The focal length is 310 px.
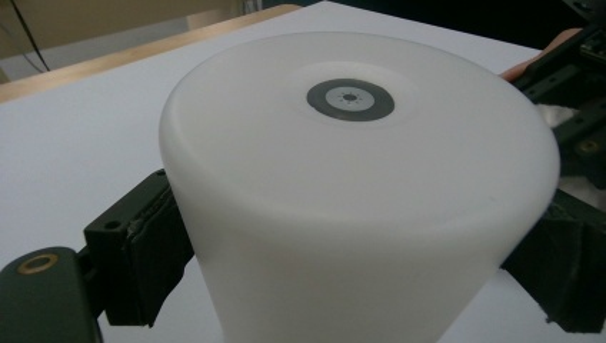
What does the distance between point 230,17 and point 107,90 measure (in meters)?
1.753

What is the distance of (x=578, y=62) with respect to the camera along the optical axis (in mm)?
155

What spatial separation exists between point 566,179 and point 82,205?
10.79 inches

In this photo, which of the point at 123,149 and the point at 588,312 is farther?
the point at 123,149

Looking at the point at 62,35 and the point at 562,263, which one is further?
the point at 62,35

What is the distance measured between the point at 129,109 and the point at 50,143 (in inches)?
2.66

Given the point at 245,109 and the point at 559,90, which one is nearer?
the point at 245,109

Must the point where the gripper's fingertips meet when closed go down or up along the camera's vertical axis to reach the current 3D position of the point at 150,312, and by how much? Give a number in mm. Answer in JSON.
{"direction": "down", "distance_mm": 25}

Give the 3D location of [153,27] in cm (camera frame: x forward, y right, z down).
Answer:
(155.3, -75.3, -72.5)

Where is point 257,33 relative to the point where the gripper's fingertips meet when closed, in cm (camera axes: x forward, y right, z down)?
(32.4, -7.3, -20.3)

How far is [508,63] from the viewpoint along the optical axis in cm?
38.1

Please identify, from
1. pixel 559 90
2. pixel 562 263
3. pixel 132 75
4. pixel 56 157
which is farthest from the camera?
pixel 132 75

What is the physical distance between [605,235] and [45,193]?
0.908 feet

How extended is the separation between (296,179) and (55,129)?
11.93 inches

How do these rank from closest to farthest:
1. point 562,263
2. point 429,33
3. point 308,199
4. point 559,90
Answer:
1. point 308,199
2. point 562,263
3. point 559,90
4. point 429,33

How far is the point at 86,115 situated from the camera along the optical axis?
0.916 ft

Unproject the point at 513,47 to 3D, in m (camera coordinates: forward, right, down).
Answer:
(0.417, 0.286, -0.168)

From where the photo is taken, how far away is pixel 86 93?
0.307m

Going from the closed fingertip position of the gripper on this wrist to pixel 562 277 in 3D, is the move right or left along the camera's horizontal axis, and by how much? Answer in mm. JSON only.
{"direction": "right", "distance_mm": 46}

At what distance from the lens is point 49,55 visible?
1282 mm

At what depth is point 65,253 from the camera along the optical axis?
0.208 ft

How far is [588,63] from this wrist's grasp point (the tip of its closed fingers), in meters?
0.148

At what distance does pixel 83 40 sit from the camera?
1329mm

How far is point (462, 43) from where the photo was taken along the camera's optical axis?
426 millimetres

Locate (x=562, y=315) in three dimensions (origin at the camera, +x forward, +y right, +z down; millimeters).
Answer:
(69, 58, 32)

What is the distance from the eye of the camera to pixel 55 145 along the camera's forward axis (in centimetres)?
24.7
